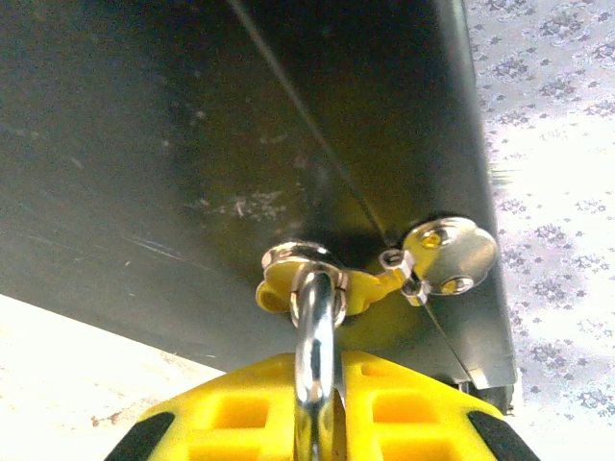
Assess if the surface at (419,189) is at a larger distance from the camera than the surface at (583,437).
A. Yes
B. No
B
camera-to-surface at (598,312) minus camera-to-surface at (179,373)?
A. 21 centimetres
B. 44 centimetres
B
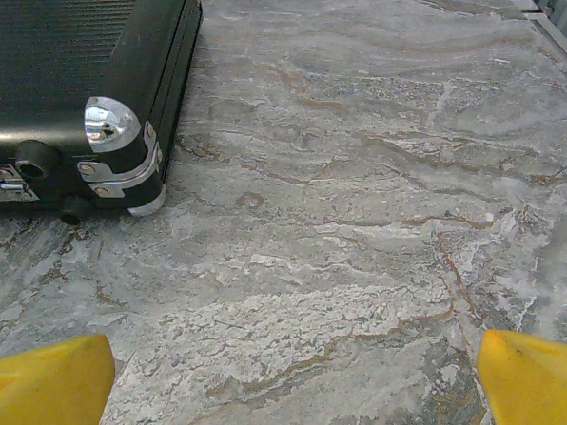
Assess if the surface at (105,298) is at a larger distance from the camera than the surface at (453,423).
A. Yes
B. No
A
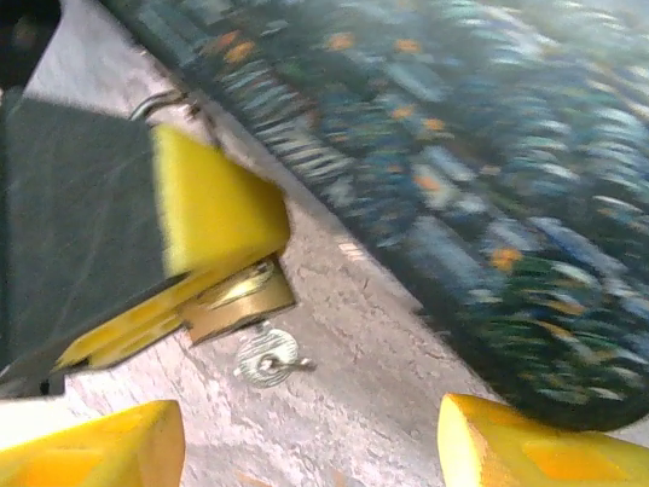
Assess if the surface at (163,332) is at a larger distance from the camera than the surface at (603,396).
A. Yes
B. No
A
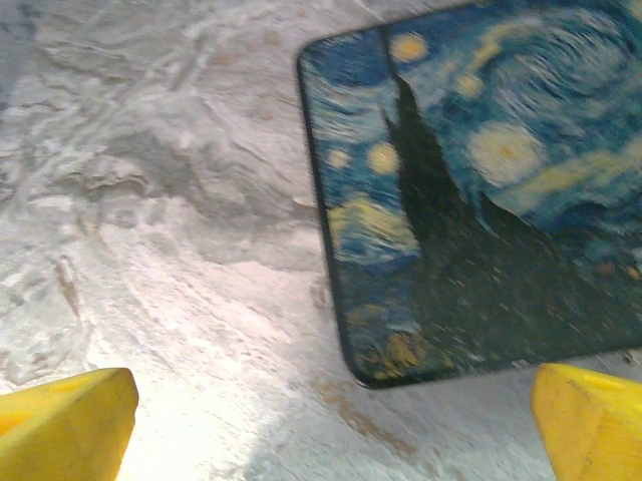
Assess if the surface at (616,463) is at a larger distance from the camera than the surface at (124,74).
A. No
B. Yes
A
